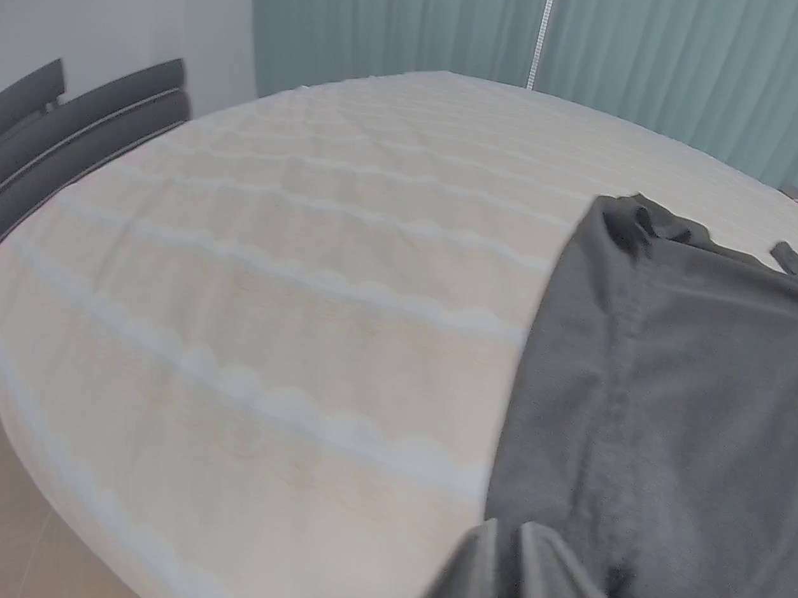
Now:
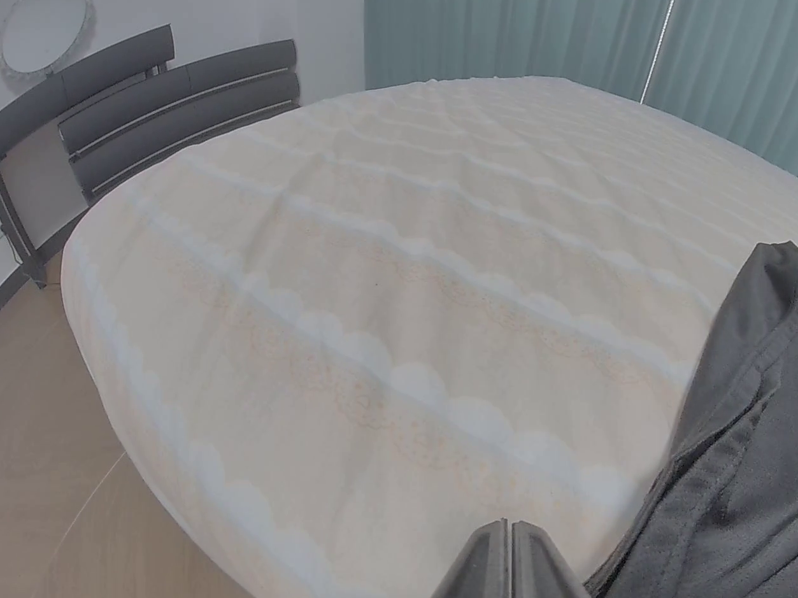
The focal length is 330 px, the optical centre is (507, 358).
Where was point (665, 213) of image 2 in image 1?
[495, 182]
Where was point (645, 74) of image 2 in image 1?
[530, 61]
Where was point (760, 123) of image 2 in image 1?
[648, 98]
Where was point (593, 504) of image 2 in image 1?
[328, 448]
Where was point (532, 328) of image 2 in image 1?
[306, 301]
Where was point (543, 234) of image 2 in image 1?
[347, 217]
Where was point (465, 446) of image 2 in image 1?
[224, 407]
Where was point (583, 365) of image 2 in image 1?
[346, 326]
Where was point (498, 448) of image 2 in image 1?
[250, 406]
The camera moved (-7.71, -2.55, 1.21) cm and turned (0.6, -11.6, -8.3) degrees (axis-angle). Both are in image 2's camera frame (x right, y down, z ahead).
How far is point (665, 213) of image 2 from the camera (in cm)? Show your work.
Match in image 1: (495, 182)
Lens distortion: too large to triangulate
Estimated depth ≈ 27.9 cm
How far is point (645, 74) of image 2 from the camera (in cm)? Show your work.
Match in image 1: (530, 61)
Lens distortion: too large to triangulate
Estimated depth ≈ 107.7 cm
